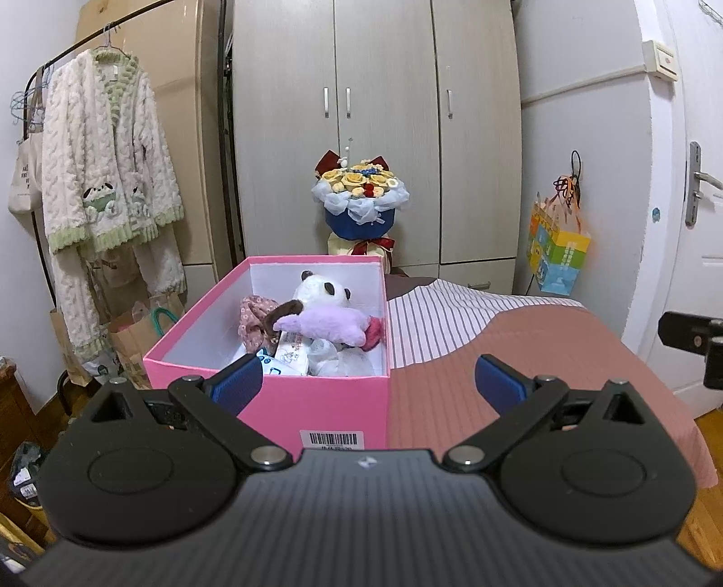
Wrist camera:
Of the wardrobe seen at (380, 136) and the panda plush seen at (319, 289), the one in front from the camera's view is the panda plush.
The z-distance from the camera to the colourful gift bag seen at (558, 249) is 83 centimeters.
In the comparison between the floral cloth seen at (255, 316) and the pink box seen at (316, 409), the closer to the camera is the pink box.
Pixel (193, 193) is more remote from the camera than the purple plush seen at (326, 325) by 78 centimeters.
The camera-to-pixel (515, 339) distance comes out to 46 centimeters.
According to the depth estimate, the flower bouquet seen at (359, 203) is 86 centimeters from the camera.
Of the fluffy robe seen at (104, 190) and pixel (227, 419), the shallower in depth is pixel (227, 419).
